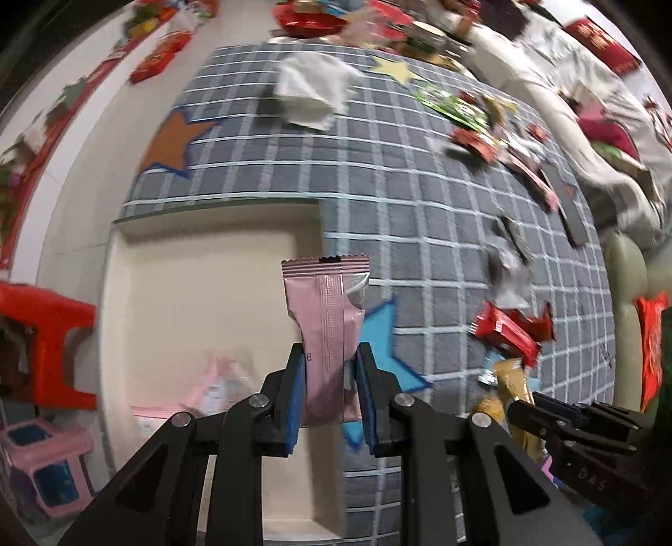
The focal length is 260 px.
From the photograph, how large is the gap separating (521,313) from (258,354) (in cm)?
26.8

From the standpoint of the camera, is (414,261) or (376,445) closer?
(376,445)

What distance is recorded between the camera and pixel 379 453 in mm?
65

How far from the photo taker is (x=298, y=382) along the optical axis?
3.73 inches

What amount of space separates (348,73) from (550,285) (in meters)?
0.377

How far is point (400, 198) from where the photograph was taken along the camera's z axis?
0.823 feet

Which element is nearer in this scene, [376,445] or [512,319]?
[376,445]

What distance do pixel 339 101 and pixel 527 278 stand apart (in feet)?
1.002

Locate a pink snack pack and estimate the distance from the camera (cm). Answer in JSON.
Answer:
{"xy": [326, 332], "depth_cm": 11.1}

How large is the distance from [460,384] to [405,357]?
6.6cm

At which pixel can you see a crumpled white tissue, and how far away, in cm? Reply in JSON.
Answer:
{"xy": [313, 93], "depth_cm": 23.8}

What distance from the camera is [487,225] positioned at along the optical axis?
10.11 inches

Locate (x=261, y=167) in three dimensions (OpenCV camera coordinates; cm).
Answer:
(-7.3, -12.2, 24.4)

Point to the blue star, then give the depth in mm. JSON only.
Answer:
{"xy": [378, 332], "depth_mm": 215}

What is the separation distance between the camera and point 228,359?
0.193 m

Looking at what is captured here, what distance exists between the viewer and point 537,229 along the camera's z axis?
0.270 meters

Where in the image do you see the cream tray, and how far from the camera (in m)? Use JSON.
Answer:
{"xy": [202, 303], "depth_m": 0.202}

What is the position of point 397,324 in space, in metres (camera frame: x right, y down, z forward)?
(0.057, 0.034, 0.218)

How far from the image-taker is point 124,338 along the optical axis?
0.185m

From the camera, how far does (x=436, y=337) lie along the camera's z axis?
21.8 cm

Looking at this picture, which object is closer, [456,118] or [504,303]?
[504,303]
